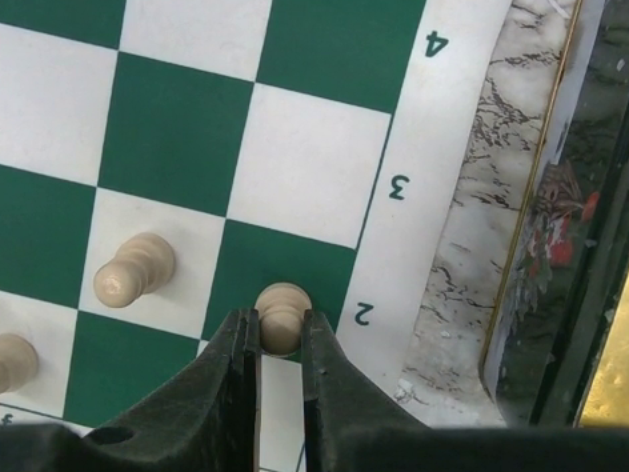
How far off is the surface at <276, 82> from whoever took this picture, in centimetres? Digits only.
15.1
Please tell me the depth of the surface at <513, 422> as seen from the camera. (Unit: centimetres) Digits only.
13.4
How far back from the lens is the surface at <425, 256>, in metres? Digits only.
0.159
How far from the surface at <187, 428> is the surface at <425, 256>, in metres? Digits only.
0.099
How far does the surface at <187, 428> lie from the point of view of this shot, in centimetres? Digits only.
7.4
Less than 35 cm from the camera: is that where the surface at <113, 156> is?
Yes
